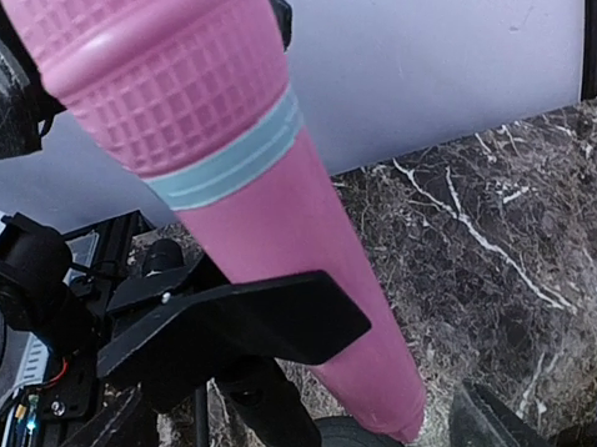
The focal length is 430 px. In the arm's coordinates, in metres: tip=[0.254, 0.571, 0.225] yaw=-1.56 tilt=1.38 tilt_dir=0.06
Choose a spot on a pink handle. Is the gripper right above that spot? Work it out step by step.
Pink handle: at (331, 266)
Spot straight below the gripper: below the image
Offset right in the image ≈ 0.012 m
Offset up in the image ≈ 0.024 m
Image right, in the arm's axes = (cos(yaw), sin(yaw)) = (cos(-1.56), sin(-1.56)) = (0.011, -1.000)
Image up, in the arm's axes = (-sin(yaw), cos(yaw)) = (1.000, 0.011)
Move = offset right × image right + offset up × image up = 0.012 × (0.011, -1.000) + 0.024 × (1.000, 0.011) = (0.024, -0.012) m
Target = tip + move = (0.254, 0.571) + (0.024, -0.012) = (0.278, 0.559) m
Length of the move = √(0.024² + (-0.012)²) = 0.027 m
Lined up (within 0.02 m)? 0.027 ≥ 0.02, so no
